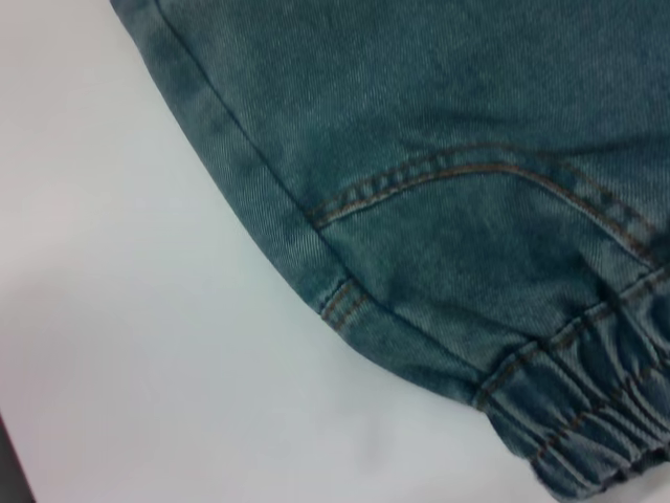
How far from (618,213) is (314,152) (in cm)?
10.0

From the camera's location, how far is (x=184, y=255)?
23.8 cm

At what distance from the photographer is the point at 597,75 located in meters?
0.201

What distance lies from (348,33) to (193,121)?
6.7 cm

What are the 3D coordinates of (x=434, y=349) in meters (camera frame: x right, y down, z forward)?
(0.030, 0.031, 0.206)

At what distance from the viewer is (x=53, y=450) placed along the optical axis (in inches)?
9.57

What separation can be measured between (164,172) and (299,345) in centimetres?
8.6

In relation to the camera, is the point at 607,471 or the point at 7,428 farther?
the point at 7,428

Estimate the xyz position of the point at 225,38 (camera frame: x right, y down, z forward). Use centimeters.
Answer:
(-4.2, -7.8, 23.3)

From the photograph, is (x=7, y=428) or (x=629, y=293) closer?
(x=629, y=293)

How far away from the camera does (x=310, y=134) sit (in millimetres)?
222

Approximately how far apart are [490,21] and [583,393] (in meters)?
0.122

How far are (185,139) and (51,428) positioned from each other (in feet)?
0.398

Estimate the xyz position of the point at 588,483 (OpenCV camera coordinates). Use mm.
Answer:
(74, 69, 191)

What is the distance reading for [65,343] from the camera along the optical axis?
24.8 cm

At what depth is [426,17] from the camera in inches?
8.45

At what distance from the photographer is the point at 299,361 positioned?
220 millimetres

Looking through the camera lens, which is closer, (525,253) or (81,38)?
(525,253)

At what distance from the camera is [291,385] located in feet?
0.722

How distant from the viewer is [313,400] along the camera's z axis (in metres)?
0.217

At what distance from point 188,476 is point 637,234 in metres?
0.170
